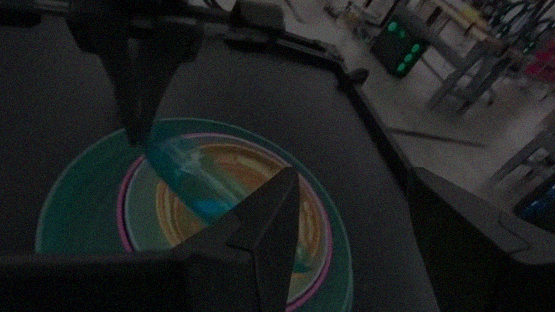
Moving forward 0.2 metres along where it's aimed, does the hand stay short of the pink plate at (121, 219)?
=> no
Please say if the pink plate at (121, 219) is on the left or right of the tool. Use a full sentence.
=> To grasp the pink plate at (121, 219), the jaws have to slide left.
